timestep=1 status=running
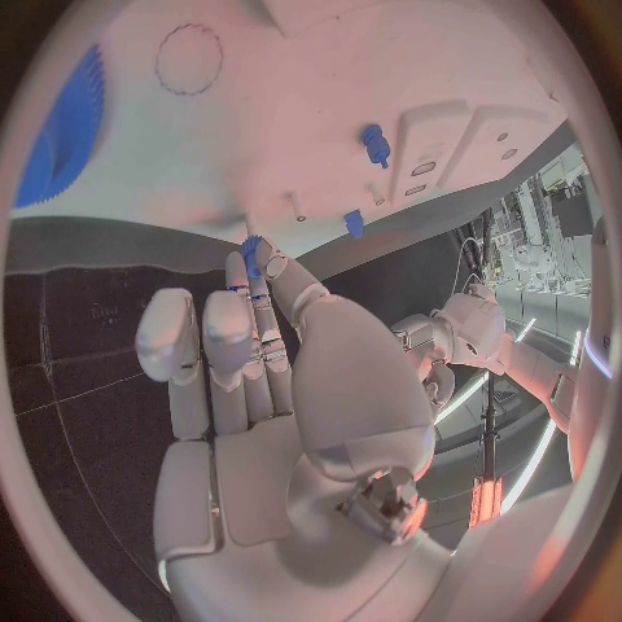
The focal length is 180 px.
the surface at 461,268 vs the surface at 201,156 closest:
The surface at 201,156.
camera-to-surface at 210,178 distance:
3.2 inches.
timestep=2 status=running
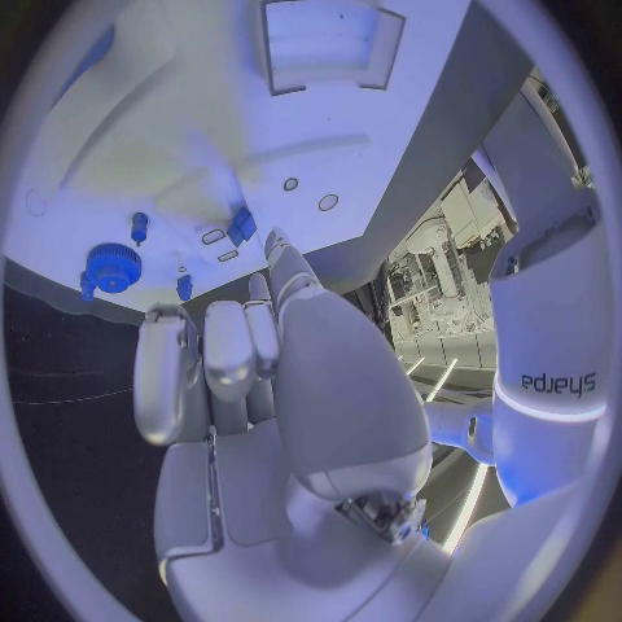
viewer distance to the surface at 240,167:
4.3 inches.
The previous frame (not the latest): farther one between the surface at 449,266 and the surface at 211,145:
The surface at 449,266.
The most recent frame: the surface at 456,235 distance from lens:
70.3 inches.
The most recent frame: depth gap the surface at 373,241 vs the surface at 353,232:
2.4 inches.
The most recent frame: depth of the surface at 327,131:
4.2 inches.
